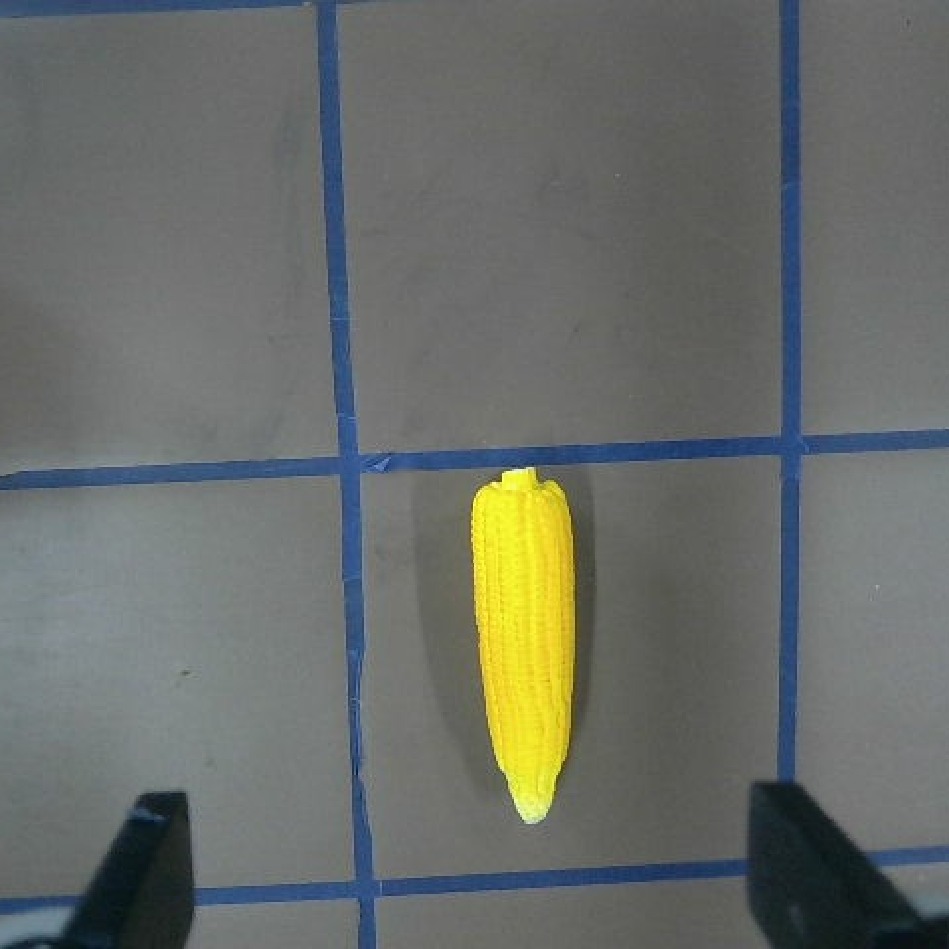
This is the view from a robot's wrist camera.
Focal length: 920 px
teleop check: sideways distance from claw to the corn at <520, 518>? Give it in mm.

Right by 47 mm.

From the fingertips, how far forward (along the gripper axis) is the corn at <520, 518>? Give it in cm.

~29.1 cm.

